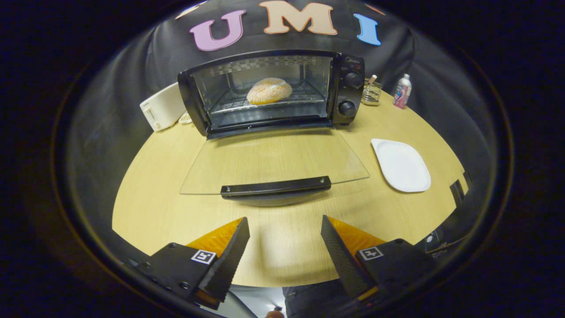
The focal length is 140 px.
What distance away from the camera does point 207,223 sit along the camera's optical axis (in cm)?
18.0

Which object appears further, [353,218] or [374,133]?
[374,133]

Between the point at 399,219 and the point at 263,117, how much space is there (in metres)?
0.340

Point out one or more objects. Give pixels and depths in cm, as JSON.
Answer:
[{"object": "handle", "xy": [276, 186], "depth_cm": 17.1}]

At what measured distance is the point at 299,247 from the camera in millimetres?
155

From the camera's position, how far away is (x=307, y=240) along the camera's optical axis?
16.1 cm

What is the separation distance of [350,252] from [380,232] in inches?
5.40

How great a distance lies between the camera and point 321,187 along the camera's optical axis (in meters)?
0.177

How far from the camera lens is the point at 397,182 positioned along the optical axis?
0.656 ft

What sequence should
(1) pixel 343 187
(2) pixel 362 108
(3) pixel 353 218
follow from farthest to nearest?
(2) pixel 362 108 > (1) pixel 343 187 > (3) pixel 353 218

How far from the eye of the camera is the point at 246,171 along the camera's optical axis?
241 millimetres

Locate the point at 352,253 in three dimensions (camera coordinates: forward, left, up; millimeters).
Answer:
(70, -44, -67)

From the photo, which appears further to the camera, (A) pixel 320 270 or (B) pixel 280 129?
(B) pixel 280 129

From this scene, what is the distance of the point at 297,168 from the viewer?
239 millimetres

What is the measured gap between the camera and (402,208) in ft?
0.568

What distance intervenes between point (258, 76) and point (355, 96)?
0.274m

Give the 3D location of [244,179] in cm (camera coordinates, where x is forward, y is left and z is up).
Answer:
(23.1, 6.8, -2.7)

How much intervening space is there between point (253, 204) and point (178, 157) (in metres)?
0.246
